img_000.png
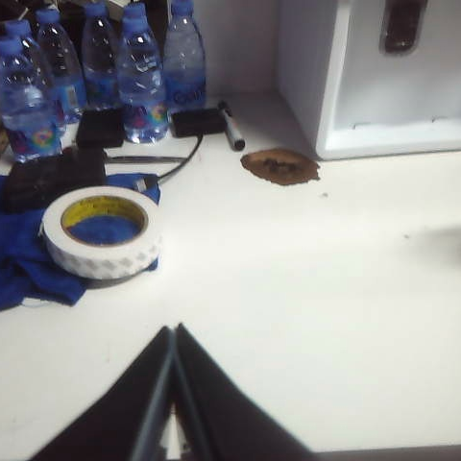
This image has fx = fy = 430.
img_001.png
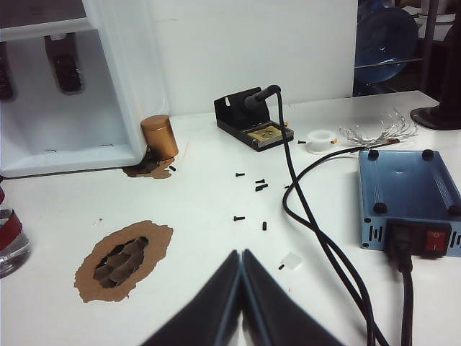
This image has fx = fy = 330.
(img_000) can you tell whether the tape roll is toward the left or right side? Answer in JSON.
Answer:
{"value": "left"}
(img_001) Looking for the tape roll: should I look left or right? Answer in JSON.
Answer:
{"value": "right"}
